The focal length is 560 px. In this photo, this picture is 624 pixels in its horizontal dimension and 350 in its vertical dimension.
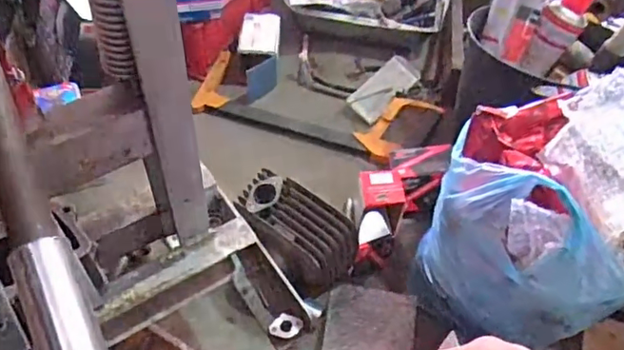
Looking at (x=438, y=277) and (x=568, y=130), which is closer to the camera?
(x=568, y=130)

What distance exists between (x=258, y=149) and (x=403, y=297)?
1.005ft

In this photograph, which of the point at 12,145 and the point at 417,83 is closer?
the point at 12,145

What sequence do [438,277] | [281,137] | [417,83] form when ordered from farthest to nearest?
[417,83] → [281,137] → [438,277]

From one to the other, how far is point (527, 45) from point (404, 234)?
0.319 m

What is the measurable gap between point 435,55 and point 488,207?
24.05 inches

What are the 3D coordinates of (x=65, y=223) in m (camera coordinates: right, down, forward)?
(-0.214, 0.042, 0.491)

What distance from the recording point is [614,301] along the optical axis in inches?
19.54

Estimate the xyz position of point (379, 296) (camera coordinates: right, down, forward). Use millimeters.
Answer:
(90, 162, 756)

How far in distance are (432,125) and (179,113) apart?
62.7 centimetres

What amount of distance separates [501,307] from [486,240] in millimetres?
82

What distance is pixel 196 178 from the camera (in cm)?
50.1

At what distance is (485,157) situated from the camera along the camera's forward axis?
0.596 metres

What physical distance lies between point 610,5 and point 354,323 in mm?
880

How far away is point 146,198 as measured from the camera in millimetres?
582

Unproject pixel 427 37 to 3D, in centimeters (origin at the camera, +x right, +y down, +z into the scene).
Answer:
(22.5, -26.8, 110.1)

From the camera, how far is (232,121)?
920mm

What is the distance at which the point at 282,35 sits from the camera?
106.5 centimetres

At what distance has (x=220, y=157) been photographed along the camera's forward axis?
0.823m

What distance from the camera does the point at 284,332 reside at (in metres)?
0.549

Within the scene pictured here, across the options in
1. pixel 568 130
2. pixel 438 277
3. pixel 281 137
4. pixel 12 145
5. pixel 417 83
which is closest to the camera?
pixel 12 145

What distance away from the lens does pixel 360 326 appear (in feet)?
2.314

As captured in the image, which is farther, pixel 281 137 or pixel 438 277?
pixel 281 137
